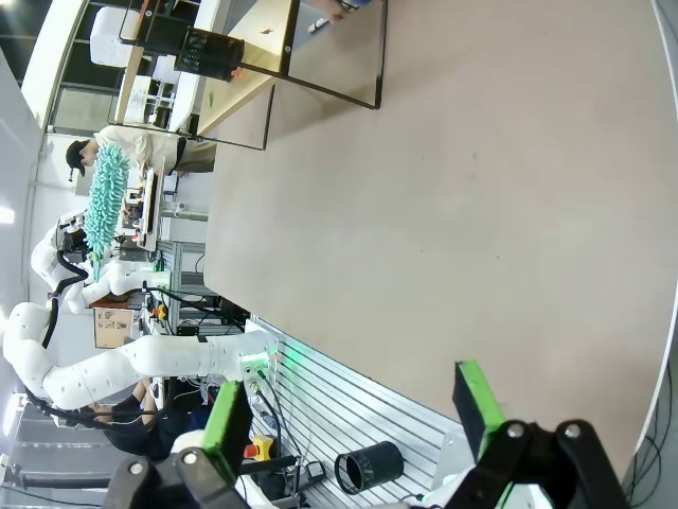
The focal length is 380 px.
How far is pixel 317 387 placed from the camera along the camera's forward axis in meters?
0.876

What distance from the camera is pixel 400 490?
24.52 inches

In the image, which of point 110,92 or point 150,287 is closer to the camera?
point 150,287

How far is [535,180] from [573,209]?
50 millimetres

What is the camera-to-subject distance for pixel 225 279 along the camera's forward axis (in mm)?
1004

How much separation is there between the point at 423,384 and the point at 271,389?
2.302ft

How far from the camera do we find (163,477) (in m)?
0.103

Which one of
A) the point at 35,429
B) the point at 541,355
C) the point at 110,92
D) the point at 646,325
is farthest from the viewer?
the point at 110,92

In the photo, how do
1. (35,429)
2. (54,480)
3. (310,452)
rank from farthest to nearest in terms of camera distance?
1. (35,429)
2. (310,452)
3. (54,480)

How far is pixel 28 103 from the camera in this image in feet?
11.099

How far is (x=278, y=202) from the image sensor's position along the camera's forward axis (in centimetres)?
76.6

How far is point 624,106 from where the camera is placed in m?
0.247

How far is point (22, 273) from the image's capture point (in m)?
4.218

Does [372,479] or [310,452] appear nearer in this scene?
[372,479]

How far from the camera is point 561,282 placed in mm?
302

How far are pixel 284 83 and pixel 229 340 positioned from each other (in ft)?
2.293

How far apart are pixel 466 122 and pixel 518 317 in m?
0.221

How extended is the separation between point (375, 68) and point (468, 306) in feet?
1.249

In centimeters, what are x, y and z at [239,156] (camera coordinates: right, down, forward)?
(-26.7, -28.2, 97.6)

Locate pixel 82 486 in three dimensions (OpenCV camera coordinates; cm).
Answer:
(-44.9, 39.2, 47.1)

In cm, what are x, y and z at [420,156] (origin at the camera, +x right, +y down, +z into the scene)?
(10.0, -13.0, 45.5)

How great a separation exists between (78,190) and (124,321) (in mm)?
3169

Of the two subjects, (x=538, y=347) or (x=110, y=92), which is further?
(x=110, y=92)
